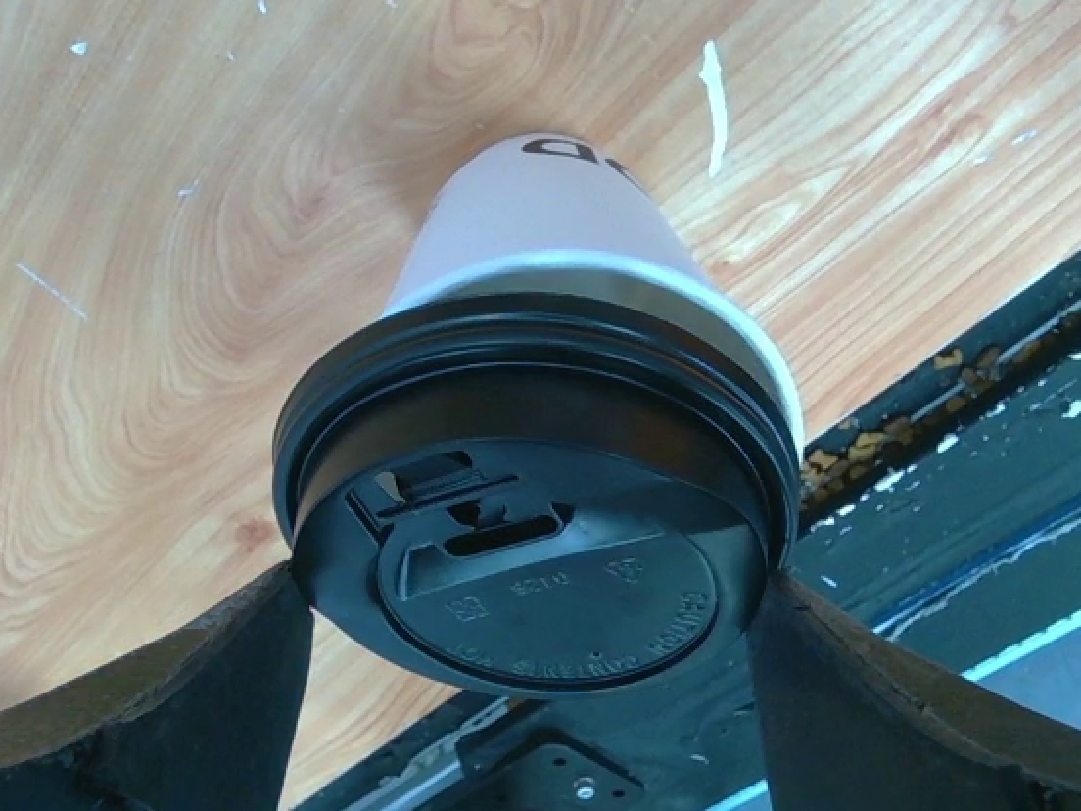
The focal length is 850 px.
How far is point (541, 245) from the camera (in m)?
0.132
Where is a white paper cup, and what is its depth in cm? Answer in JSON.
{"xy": [545, 220], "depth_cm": 14.6}
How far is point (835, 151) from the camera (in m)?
0.230
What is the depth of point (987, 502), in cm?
31.1
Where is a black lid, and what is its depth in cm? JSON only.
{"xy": [539, 484], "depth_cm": 12.3}
